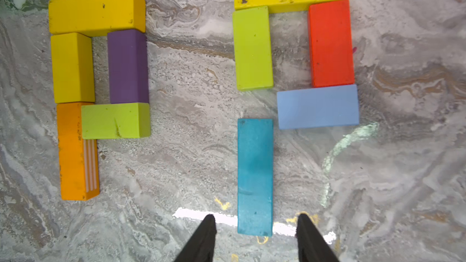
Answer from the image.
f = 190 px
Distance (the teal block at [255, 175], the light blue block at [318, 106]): 2.8 inches
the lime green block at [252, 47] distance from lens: 5.9 inches
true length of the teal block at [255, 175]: 3.5 inches
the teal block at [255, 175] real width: 1.2 inches
